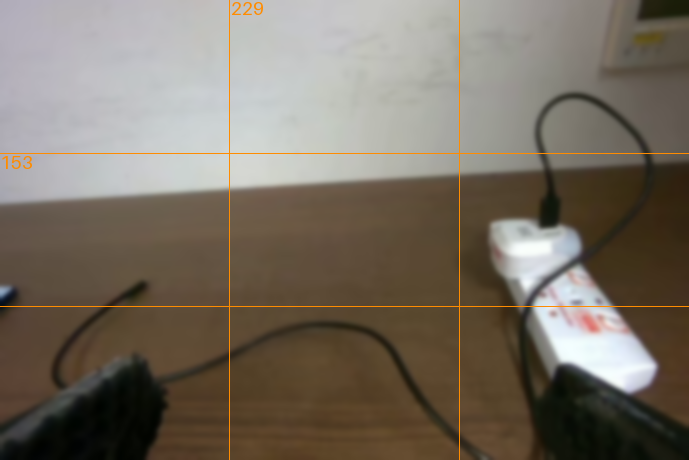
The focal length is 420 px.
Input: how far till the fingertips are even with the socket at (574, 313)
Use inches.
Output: 7.4 inches
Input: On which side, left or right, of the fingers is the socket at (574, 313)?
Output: Right
